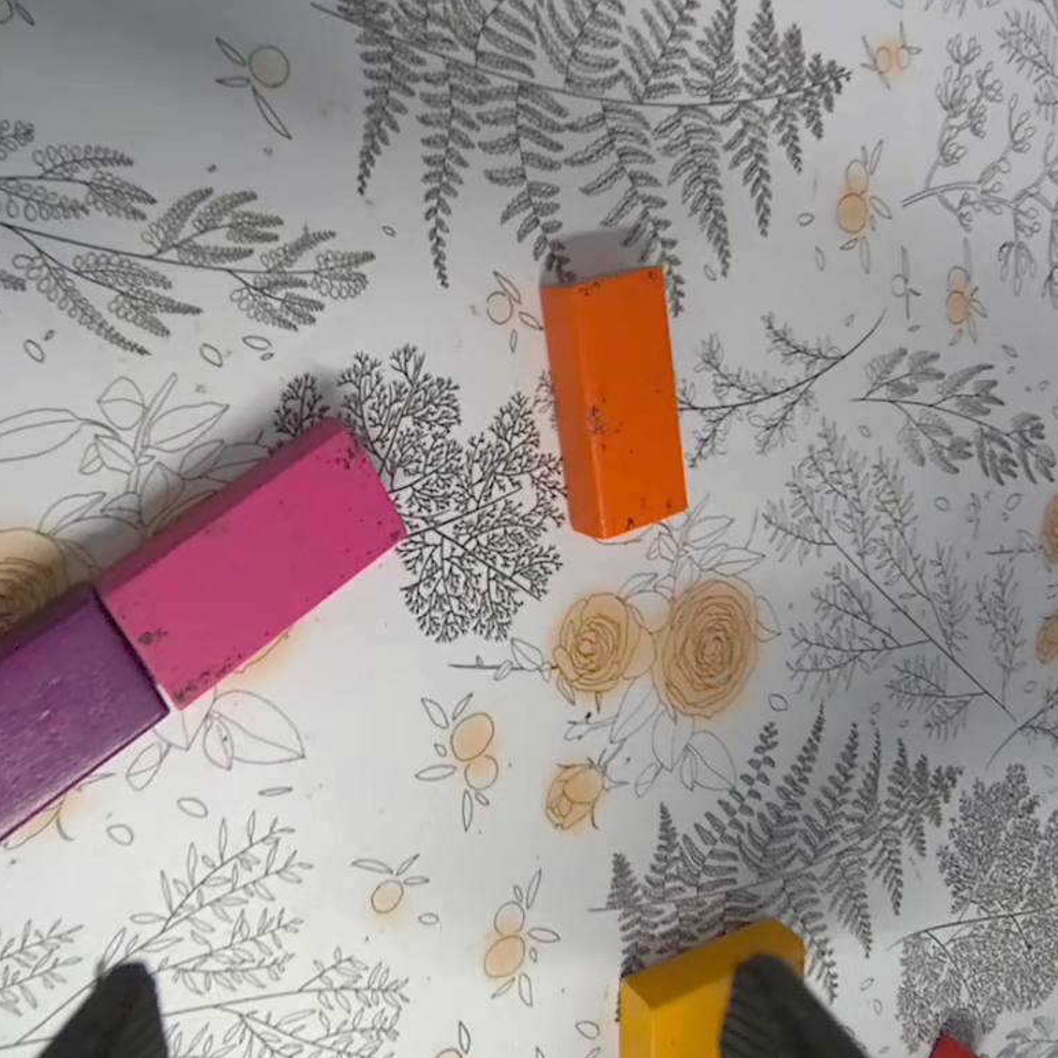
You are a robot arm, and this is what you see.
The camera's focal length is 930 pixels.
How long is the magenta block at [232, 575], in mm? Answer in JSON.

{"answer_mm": 60}

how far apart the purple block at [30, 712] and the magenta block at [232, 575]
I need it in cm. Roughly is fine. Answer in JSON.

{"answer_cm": 4}

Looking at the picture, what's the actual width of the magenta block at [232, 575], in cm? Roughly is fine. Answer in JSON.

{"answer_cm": 3}

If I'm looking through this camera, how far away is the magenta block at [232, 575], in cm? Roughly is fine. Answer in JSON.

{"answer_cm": 19}

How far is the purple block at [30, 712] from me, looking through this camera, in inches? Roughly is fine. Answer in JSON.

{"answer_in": 7}

